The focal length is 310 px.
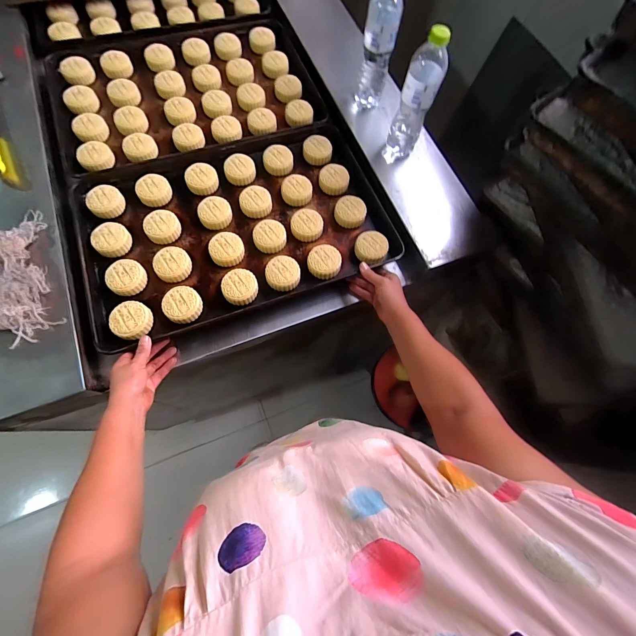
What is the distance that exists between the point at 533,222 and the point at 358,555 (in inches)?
30.35

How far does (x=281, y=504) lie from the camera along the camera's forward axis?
0.27 meters

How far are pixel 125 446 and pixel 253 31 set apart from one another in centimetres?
101.3

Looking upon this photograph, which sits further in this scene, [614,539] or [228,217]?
[228,217]

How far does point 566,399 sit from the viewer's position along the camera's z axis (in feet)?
2.62

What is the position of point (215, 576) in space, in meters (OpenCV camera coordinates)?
(-0.071, 0.179, 0.216)

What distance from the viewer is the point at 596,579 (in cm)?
17.3

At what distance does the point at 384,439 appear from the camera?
1.059 ft

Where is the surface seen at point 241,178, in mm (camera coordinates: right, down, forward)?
(-169, -308, 692)

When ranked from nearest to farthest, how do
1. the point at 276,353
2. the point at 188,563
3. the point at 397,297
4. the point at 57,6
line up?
the point at 188,563, the point at 397,297, the point at 57,6, the point at 276,353

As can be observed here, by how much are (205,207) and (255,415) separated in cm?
98.7

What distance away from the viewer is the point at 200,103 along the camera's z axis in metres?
0.76

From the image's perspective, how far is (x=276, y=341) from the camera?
4.310 ft

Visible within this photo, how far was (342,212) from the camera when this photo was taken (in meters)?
0.66

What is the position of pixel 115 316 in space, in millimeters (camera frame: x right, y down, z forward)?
(-354, -2, 546)

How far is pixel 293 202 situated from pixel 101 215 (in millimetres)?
393

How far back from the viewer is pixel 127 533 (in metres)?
0.34

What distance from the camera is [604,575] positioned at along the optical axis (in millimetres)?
175

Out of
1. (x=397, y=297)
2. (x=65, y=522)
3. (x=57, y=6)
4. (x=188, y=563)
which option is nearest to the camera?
(x=188, y=563)

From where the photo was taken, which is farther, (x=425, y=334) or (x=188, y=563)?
(x=425, y=334)

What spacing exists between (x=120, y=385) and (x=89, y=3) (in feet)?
3.45

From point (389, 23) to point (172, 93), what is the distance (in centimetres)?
51.8

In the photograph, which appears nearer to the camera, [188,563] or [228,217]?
[188,563]
